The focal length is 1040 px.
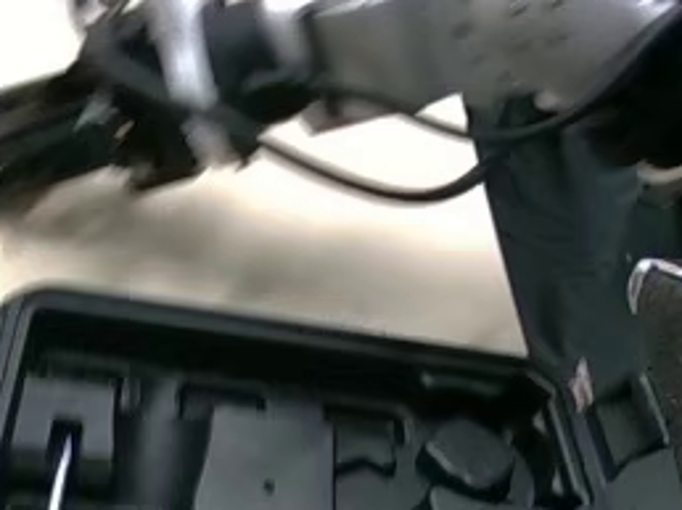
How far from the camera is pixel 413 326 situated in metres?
0.43

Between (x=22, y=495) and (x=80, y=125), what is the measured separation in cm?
15.3

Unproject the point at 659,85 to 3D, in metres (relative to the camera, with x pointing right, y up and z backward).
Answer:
(0.108, 0.057, -0.379)

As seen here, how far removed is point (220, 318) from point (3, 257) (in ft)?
0.36

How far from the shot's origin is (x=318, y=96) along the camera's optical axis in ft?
1.27

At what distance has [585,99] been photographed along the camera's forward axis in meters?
0.38

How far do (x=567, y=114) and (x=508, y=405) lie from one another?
4.22 inches

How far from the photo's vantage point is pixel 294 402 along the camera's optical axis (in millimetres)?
336

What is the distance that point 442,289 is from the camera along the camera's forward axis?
1.485 feet

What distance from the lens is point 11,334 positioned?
0.30 m

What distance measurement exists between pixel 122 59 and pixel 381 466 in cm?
16.7

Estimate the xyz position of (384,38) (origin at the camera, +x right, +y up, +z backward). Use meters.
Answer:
(0.014, 0.073, -0.369)

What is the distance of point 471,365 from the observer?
1.147 feet

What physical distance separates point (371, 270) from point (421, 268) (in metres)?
0.02

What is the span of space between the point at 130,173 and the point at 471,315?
15.4cm

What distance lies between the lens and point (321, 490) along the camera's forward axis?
11.82 inches

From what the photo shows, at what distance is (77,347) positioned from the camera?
31.8 centimetres

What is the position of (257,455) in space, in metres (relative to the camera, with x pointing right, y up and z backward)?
(-0.025, -0.059, -0.303)
